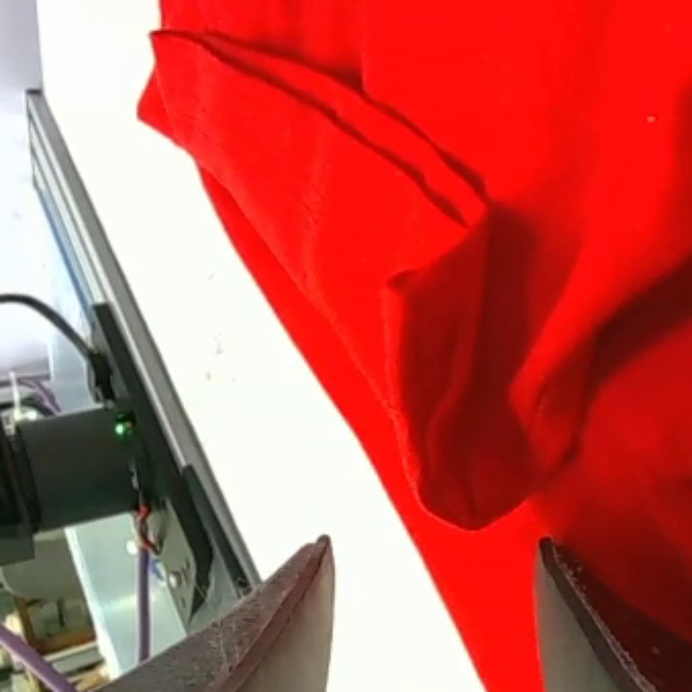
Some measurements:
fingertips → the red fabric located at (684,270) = 7cm
